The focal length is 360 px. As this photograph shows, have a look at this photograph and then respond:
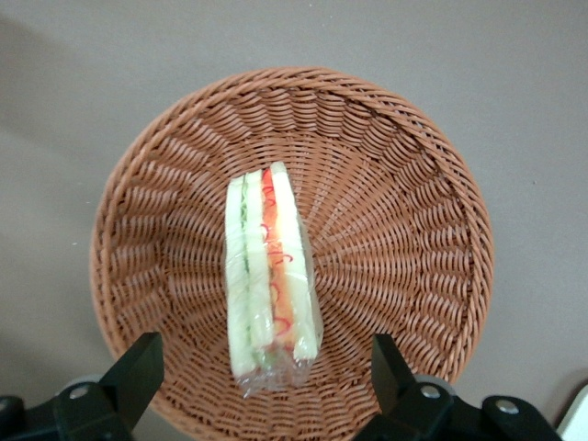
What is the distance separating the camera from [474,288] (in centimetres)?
25.3

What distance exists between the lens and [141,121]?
0.984 feet

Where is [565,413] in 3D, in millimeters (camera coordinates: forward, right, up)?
(329, 249, -174)

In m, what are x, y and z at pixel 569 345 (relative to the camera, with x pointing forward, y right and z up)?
(0.323, 0.249, -0.110)

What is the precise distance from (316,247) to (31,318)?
0.262 meters

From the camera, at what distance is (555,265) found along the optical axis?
0.316 m

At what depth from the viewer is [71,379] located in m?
0.323

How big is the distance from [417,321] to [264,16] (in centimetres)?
28.3

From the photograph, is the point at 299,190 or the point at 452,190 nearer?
the point at 452,190

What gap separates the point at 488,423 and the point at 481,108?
0.279 meters

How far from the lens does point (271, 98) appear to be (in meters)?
0.253

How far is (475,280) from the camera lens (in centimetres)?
25.1

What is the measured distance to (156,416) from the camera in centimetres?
32.7

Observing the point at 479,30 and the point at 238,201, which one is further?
the point at 479,30

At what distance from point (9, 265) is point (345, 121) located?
1.031 ft

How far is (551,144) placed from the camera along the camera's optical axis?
0.305 m

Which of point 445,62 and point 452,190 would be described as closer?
point 452,190

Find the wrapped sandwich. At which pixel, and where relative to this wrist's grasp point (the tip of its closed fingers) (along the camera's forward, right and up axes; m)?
(268, 277), offset (0.043, -0.004, 0.023)

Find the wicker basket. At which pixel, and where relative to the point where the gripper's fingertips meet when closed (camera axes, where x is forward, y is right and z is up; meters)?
(404,231), offset (0.130, 0.101, 0.048)
